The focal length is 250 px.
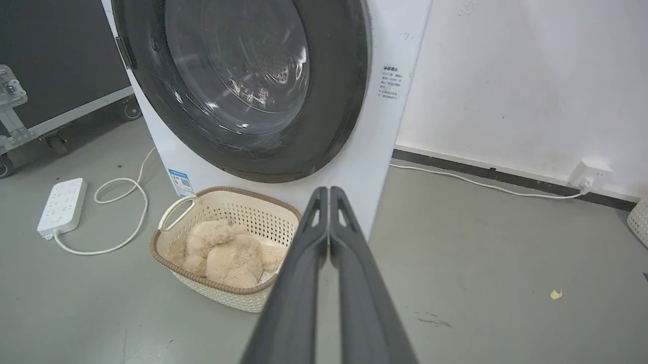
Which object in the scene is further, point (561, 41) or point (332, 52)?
point (561, 41)

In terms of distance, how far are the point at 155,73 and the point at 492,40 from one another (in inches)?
35.19

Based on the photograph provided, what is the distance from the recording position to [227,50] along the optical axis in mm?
501

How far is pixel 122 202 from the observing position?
0.81m

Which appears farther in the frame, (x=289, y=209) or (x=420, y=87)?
(x=420, y=87)

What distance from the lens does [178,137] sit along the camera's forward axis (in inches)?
22.28

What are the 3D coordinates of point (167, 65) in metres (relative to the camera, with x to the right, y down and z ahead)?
(-0.314, -0.227, 0.493)

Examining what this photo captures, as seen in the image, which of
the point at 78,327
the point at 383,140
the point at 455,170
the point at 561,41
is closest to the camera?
the point at 383,140

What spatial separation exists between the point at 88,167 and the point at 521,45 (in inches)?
61.30

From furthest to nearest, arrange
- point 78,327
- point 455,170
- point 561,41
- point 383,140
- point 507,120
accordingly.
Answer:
point 455,170
point 507,120
point 561,41
point 78,327
point 383,140

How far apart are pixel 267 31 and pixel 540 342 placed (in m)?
0.86

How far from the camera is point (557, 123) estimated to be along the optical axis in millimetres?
792

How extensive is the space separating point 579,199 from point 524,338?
2.279 ft

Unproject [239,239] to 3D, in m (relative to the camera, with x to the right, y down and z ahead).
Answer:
(-0.193, 0.139, 0.571)

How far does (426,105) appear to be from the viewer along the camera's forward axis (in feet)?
2.95

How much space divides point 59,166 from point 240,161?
97.1cm

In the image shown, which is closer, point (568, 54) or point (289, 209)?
point (289, 209)

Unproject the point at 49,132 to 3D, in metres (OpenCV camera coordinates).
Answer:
(-1.048, -0.176, 0.902)

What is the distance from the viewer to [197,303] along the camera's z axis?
567 millimetres

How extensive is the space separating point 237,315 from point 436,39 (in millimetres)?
950

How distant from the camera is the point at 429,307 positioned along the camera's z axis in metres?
0.59

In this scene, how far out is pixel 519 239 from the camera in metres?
0.76

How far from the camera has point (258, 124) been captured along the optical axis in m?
0.55
